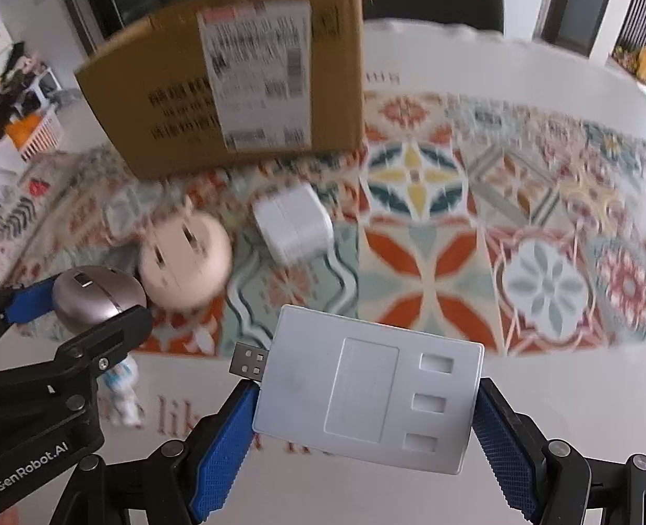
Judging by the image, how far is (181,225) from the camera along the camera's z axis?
0.214 meters

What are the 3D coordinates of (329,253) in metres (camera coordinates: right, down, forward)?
(0.005, -0.007, 0.227)

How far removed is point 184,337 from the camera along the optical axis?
8.29 inches

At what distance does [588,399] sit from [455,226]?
0.530 ft

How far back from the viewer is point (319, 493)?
0.492 feet

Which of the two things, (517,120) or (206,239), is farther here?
(517,120)

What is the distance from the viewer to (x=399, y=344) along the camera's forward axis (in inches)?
4.14

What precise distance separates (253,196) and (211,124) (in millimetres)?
73

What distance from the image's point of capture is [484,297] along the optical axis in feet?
0.636

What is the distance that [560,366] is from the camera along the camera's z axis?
16.1cm

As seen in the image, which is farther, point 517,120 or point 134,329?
point 517,120

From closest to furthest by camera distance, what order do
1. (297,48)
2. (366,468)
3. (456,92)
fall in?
(366,468), (297,48), (456,92)

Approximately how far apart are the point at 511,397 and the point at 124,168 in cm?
45.2

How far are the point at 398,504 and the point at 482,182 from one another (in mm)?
251

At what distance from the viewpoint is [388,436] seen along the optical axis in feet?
0.307

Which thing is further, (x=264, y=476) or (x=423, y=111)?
(x=423, y=111)

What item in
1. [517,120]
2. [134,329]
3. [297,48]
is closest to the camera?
[134,329]

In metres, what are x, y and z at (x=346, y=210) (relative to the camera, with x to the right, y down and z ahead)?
(0.018, -0.040, 0.244)

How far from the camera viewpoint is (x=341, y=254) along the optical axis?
8.85 inches

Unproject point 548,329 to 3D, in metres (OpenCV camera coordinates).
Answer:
(0.151, 0.042, 0.175)

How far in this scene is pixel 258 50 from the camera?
0.604 ft

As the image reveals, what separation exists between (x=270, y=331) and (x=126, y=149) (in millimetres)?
226

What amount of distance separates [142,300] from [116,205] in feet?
0.752
